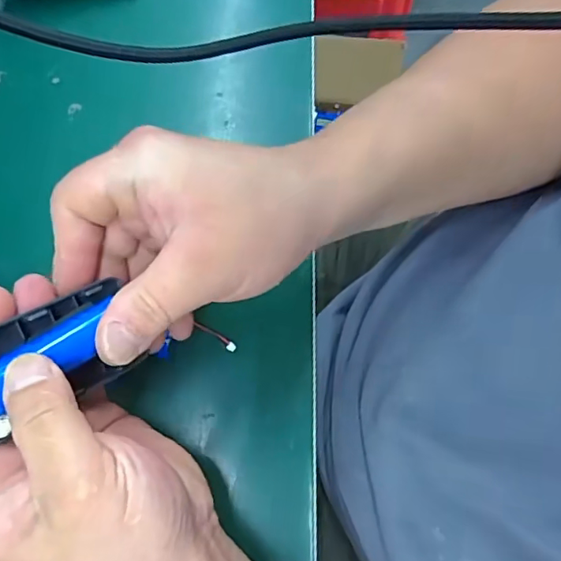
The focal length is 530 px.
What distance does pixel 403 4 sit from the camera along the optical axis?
1148 mm

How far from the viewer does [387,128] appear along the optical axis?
23.9 centimetres

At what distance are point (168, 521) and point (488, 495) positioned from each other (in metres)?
0.154

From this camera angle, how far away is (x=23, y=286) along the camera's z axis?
7.97 inches

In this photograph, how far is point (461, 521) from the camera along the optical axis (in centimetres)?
26.8

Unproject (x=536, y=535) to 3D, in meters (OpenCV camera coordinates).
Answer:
(0.101, 0.105, 0.226)

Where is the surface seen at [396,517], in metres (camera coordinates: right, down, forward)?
(0.064, 0.139, 0.311)

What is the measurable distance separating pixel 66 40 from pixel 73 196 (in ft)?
0.192

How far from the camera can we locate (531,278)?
285mm

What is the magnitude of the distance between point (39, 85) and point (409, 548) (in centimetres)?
37.5

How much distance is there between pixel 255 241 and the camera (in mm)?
200

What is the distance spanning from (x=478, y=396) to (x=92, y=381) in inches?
7.19

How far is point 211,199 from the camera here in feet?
0.644

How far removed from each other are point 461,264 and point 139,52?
0.675 feet

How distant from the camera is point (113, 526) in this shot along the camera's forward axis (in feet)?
0.513

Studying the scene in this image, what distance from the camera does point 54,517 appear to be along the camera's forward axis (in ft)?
0.493

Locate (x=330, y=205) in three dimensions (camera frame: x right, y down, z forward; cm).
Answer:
(1.8, -2.9, 22.5)

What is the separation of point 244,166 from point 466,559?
217mm
